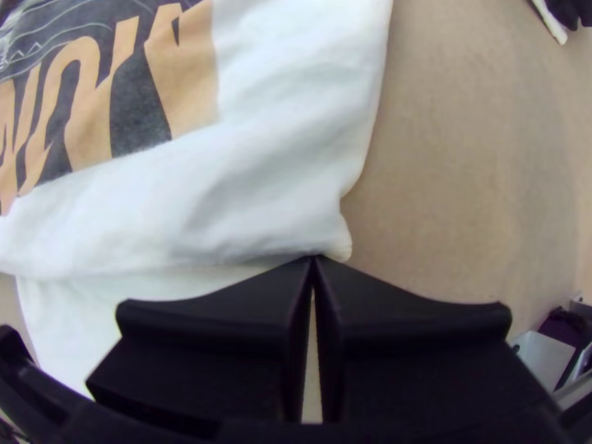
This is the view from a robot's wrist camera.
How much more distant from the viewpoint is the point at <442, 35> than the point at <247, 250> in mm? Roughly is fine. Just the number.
22
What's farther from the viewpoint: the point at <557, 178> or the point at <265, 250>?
point at <557, 178>
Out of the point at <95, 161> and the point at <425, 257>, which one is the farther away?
point at <425, 257>
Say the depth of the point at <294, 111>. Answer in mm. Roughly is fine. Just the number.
96
